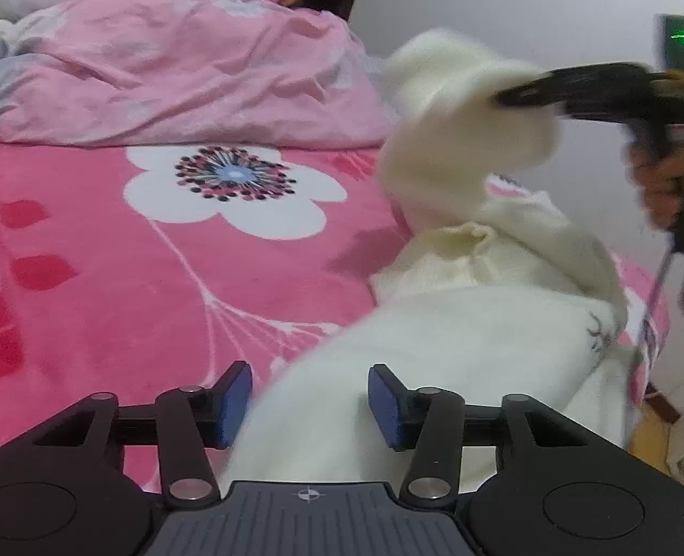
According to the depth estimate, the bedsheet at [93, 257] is 0.257 m from the camera.
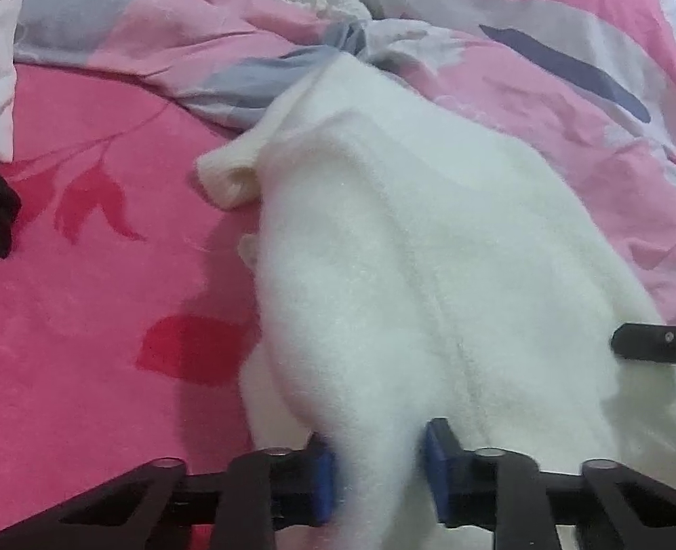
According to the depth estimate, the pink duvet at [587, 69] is 0.569 m from the camera.
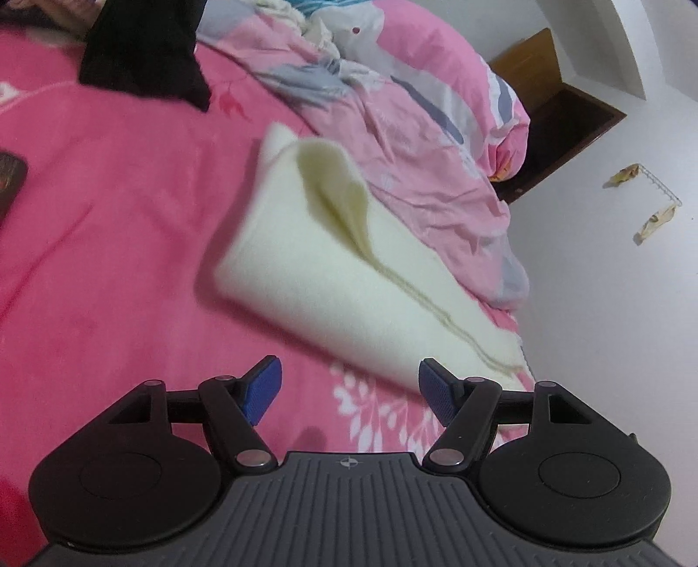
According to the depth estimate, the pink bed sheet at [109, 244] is 0.137 m from the camera.
